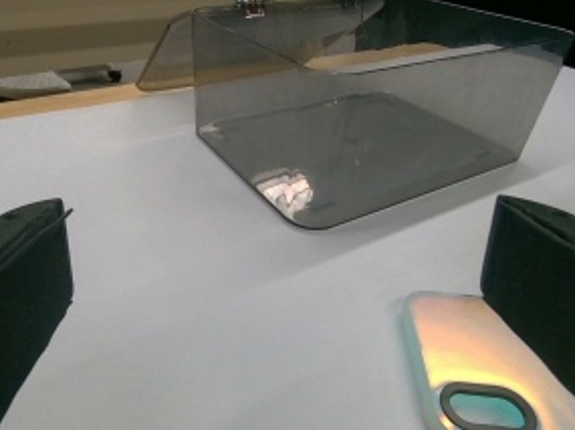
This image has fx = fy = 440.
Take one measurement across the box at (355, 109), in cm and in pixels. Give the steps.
True size ≈ 25.4 cm
Opposite edges: (195, 119), (544, 99)
Apparent size = √((544 − 195)² + (119 − 99)²) = 350 px
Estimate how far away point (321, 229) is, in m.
0.262
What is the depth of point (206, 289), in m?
0.220
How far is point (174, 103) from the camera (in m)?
0.423
